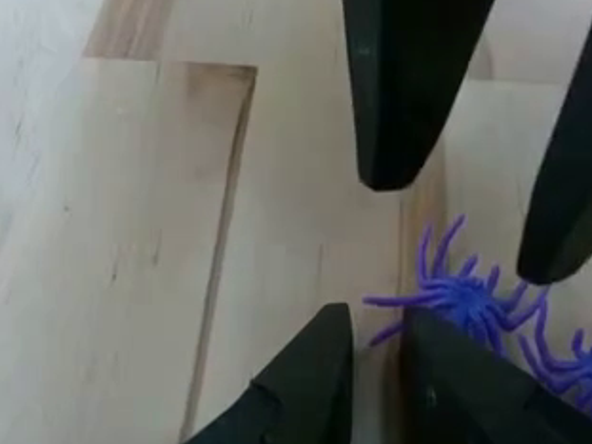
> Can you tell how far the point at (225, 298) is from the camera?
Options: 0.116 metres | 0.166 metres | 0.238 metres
0.116 metres
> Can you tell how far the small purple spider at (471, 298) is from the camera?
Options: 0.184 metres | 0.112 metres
0.112 metres
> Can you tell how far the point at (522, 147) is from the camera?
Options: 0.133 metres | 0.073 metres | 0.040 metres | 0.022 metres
0.133 metres
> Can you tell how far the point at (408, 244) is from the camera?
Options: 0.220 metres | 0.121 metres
0.121 metres
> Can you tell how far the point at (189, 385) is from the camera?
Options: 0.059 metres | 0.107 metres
0.107 metres
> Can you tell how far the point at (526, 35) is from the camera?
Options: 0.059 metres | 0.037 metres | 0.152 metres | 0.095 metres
0.152 metres
